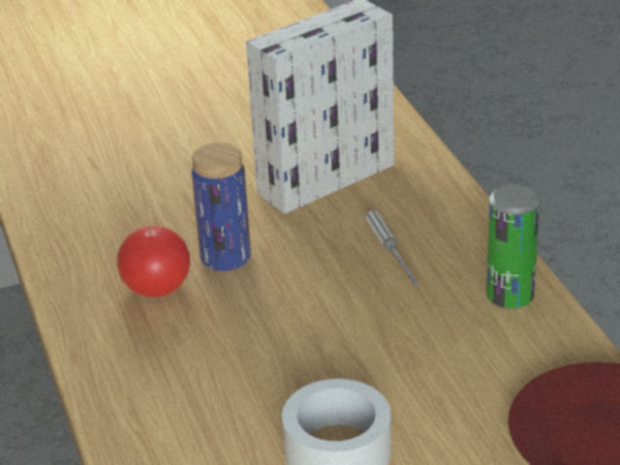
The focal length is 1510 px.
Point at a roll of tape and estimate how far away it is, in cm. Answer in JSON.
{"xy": [337, 411], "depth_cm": 149.9}
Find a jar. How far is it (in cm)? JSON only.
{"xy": [221, 206], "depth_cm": 167.2}
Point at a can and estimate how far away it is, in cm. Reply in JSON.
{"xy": [512, 246], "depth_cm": 159.8}
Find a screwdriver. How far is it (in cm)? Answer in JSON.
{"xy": [387, 240], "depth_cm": 174.2}
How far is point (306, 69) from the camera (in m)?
1.737
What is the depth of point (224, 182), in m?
1.656
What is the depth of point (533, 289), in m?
1.646
